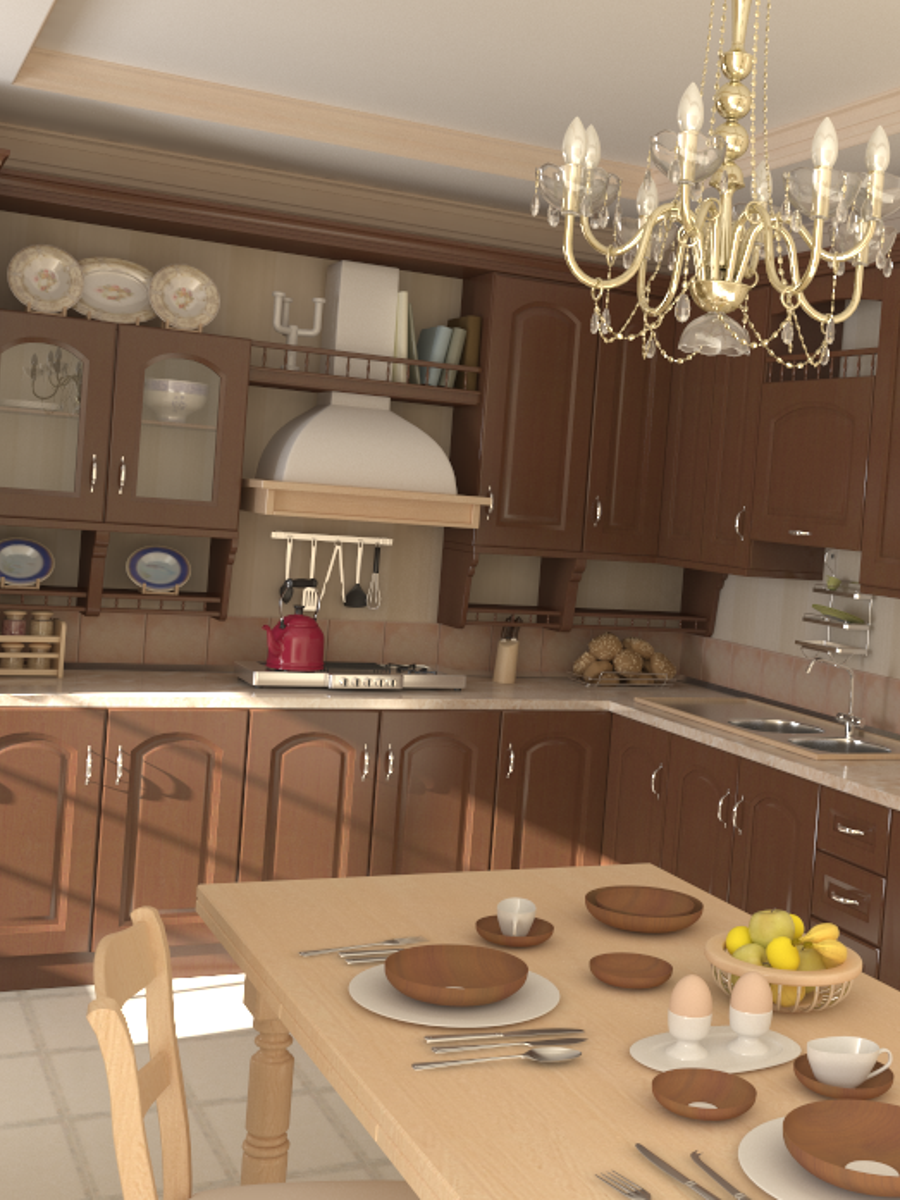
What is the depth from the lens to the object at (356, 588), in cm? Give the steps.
Edge pixels: (360, 546), (360, 608)
Physical size across the view: about 21.3 cm
Size in the image = 608 - 546 = 62 px
Focal length: about 1530 px
Distance = focal length * physical size / size in the image = 1530 * 21.3 / 62 = 525.6 cm
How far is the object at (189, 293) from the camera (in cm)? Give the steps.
Edge pixels: (149, 297), (219, 297)
Physical size across the view: about 21.9 cm
Size in the image = 219 - 149 = 70 px
Distance = focal length * physical size / size in the image = 1530 * 21.9 / 70 = 478.7 cm
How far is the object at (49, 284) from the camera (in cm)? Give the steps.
Edge pixels: (7, 279), (82, 279)
Physical size across the view: about 22.5 cm
Size in the image = 82 - 7 = 75 px
Distance = focal length * physical size / size in the image = 1530 * 22.5 / 75 = 459.0 cm
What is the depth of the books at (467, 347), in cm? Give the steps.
Edge pixels: (464, 314), (464, 389)
Physical size across the view: about 25.7 cm
Size in the image = 389 - 314 = 75 px
Distance = focal length * physical size / size in the image = 1530 * 25.7 / 75 = 524.3 cm
